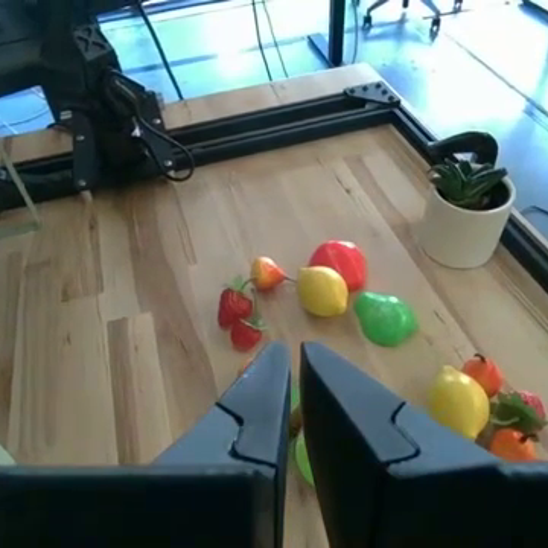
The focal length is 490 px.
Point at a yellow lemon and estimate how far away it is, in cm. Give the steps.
Location: (323, 289)
Opposite edges: (297, 291), (347, 291)
Apparent size = 347 - 297 = 50 px
Real size ≈ 4.5 cm
Distance = focal length * real size / apparent size = 490 * 4.5 / 50 = 44.1 cm
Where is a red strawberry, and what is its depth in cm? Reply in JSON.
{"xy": [235, 309], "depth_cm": 44.6}
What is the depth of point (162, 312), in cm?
47.9
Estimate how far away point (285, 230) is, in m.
0.55
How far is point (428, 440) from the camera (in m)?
0.06
